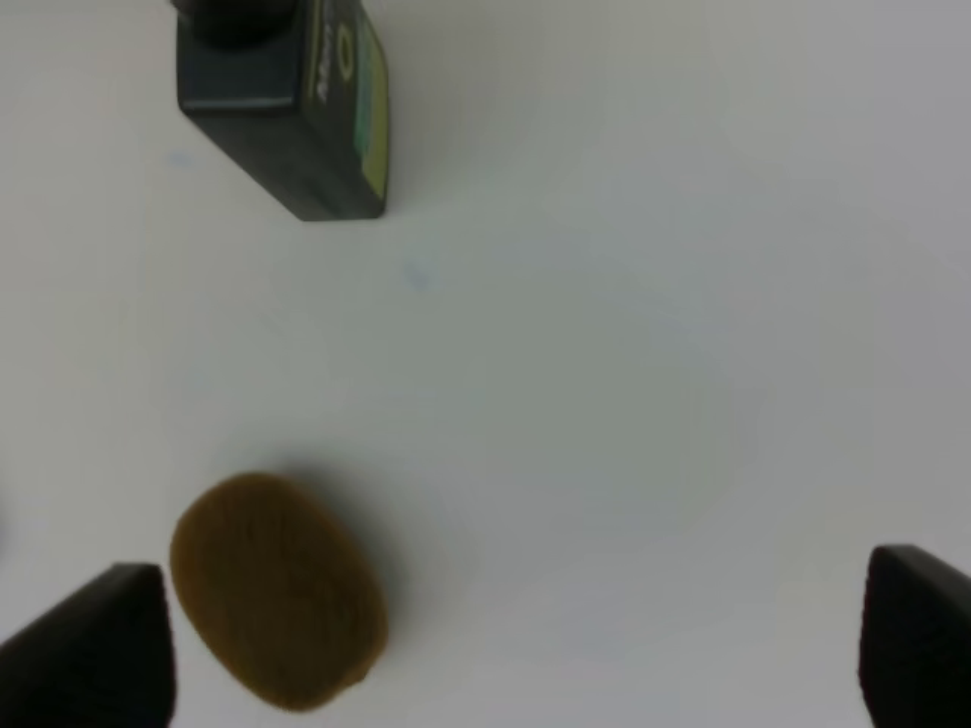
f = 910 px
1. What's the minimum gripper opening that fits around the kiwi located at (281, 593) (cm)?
5.7
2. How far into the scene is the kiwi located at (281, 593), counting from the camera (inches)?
11.7
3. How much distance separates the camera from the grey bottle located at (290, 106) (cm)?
23.5
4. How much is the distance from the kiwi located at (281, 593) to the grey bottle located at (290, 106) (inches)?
6.0
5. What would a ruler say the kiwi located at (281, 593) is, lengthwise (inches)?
3.2
